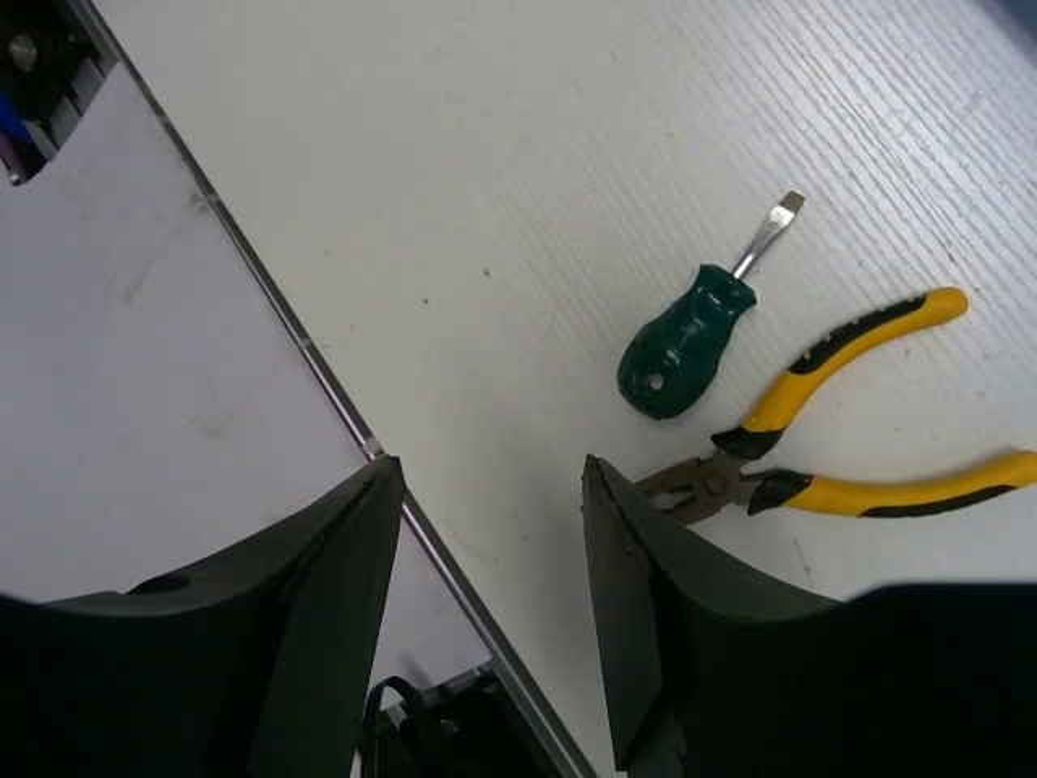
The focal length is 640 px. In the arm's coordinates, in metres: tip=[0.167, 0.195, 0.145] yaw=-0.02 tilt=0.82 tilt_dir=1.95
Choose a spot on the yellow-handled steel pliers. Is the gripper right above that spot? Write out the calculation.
Yellow-handled steel pliers: at (692, 490)
Where the gripper would land: (622, 395)
Offset right in the image ≈ 0.032 m
Offset up in the image ≈ -0.035 m
Image right, in the arm's axes = (cos(yaw), sin(yaw)) = (cos(-0.02), sin(-0.02)) = (1.000, -0.020)
Image up, in the arm's axes = (-sin(yaw), cos(yaw)) = (0.020, 1.000)
Move = offset right × image right + offset up × image up = 0.032 × (1.000, -0.020) + (-0.035) × (0.020, 1.000) = (0.031, -0.036) m
Target = tip + move = (0.167, 0.195) + (0.031, -0.036) = (0.198, 0.159) m
Distance to move = √(0.031² + (-0.036)²) = 0.048 m
Lined up (within 0.02 m)? 0.048 ≥ 0.02, so no
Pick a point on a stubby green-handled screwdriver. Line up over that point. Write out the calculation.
Stubby green-handled screwdriver: at (668, 365)
Where the gripper would land: (622, 395)
Offset right in the image ≈ 0.024 m
Offset up in the image ≈ 0.016 m
Image right, in the arm's axes = (cos(yaw), sin(yaw)) = (cos(-0.02), sin(-0.02)) = (1.000, -0.020)
Image up, in the arm's axes = (-sin(yaw), cos(yaw)) = (0.020, 1.000)
Move = offset right × image right + offset up × image up = 0.024 × (1.000, -0.020) + 0.016 × (0.020, 1.000) = (0.024, 0.016) m
Target = tip + move = (0.167, 0.195) + (0.024, 0.016) = (0.191, 0.211) m
Distance to move = √(0.024² + 0.016²) = 0.029 m
Lined up to begin with (within 0.02 m)? 0.029 ≥ 0.02, so no
